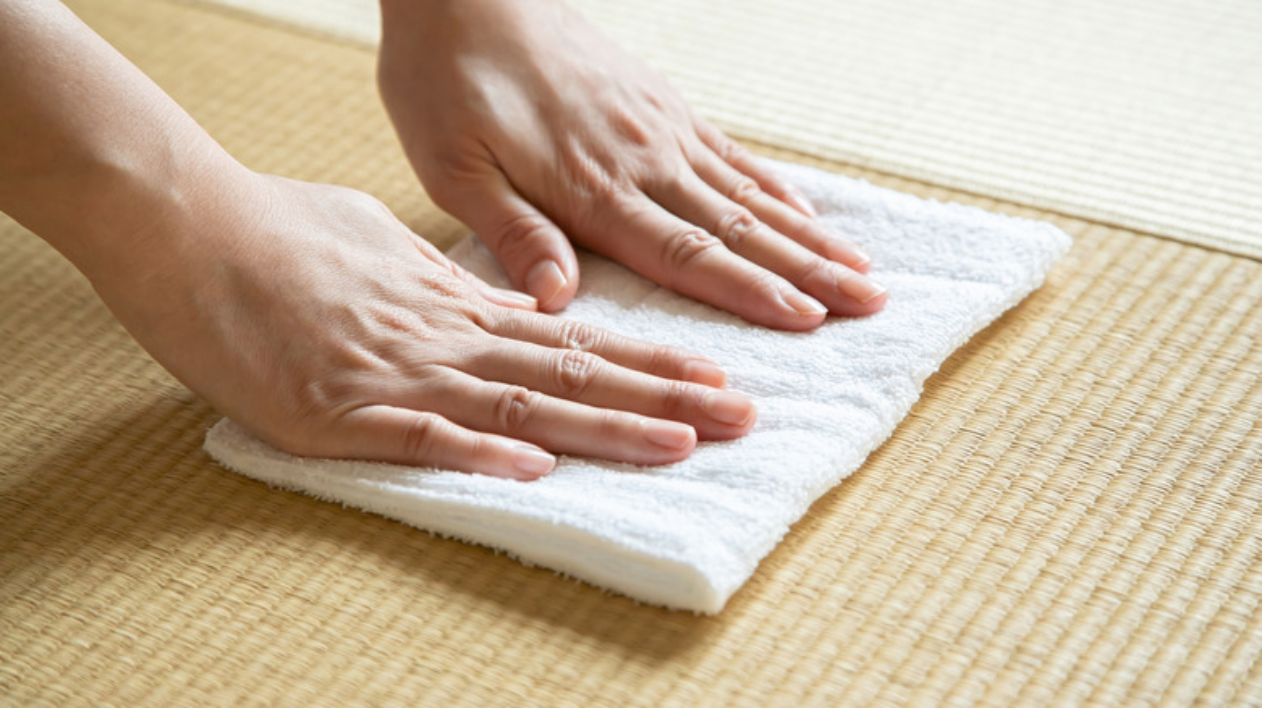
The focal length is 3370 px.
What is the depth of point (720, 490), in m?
0.94
